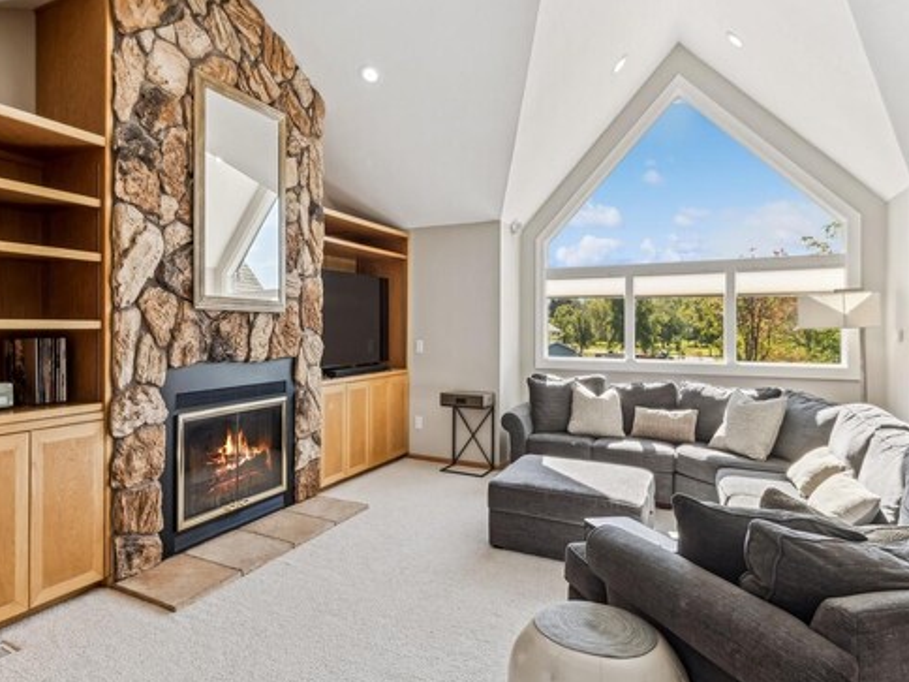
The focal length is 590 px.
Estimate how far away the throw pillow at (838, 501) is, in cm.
261.3
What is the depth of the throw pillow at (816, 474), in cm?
324.6
